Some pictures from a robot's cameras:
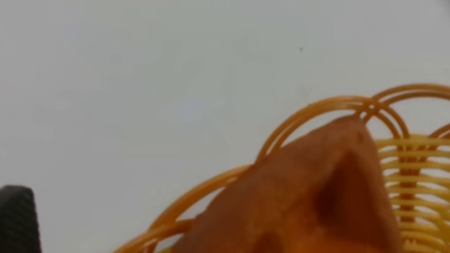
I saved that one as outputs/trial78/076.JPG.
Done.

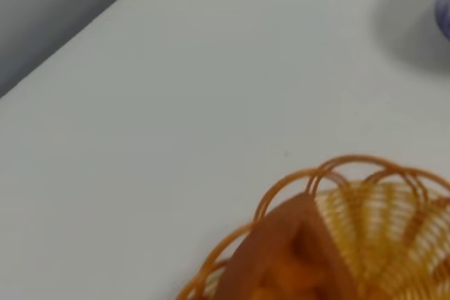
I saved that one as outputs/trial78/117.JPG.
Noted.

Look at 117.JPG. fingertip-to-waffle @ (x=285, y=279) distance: 19.6 cm
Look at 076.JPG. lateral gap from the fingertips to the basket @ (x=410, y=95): 6.8 cm right
